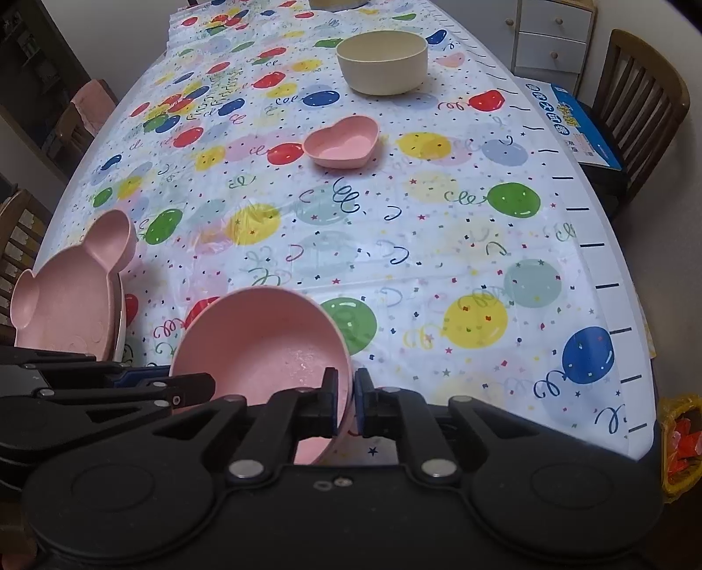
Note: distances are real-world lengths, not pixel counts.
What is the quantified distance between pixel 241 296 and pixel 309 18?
675mm

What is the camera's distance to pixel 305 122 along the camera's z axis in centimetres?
33.1

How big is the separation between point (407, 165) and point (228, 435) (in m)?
0.270

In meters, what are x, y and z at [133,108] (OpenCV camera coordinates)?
(-0.450, -0.407, 0.501)

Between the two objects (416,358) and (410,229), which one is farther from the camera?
(410,229)

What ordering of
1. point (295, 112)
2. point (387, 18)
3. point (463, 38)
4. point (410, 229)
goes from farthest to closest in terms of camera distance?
1. point (387, 18)
2. point (463, 38)
3. point (295, 112)
4. point (410, 229)

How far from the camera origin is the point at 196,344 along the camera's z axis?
0.575ft

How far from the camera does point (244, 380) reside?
0.618 ft

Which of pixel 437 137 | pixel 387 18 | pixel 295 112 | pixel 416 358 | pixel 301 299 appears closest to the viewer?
pixel 301 299

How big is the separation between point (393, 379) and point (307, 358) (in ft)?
0.194

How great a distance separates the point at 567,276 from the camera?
206mm

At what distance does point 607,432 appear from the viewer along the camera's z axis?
155 millimetres

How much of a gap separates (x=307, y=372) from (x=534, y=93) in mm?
1024

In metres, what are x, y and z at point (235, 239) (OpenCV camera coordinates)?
(-0.097, -0.052, 0.276)

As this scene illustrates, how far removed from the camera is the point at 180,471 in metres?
0.050

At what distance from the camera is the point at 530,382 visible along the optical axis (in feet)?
0.609

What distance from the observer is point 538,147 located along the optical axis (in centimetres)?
26.2

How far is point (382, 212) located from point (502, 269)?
106 mm

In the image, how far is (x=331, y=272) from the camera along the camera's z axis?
9.67 inches

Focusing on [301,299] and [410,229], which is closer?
[301,299]

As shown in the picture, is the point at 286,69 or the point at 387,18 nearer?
the point at 286,69

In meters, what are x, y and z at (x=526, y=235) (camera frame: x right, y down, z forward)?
(0.145, -0.050, 0.228)

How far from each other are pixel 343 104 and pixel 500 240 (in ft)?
0.798
